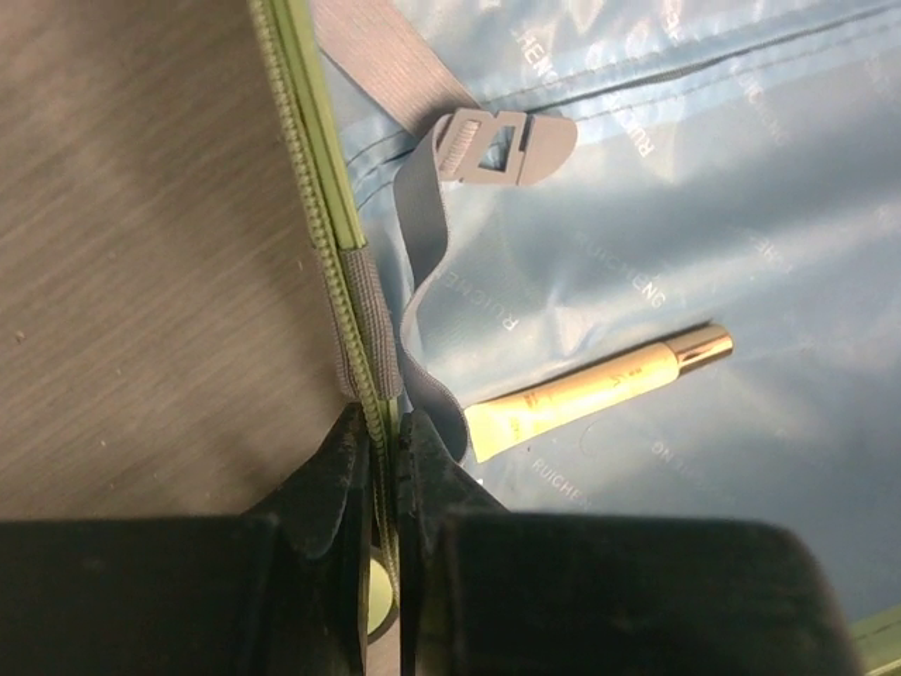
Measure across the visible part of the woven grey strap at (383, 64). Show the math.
Physical size ≈ 2.5 cm
Edge pixels: (359, 85), (418, 35)
Apparent size = √((418 − 359)² + (85 − 35)²) = 77 px
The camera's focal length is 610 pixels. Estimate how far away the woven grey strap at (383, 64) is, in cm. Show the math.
Depth = focal length × physical size / apparent size = 610 × 2.5 / 77 = 19.8 cm
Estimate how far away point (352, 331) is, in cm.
11.6
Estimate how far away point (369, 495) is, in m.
0.09
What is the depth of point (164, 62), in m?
0.19
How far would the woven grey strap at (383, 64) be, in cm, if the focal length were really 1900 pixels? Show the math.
Depth = focal length × physical size / apparent size = 1900 × 2.5 / 77 = 61.7 cm
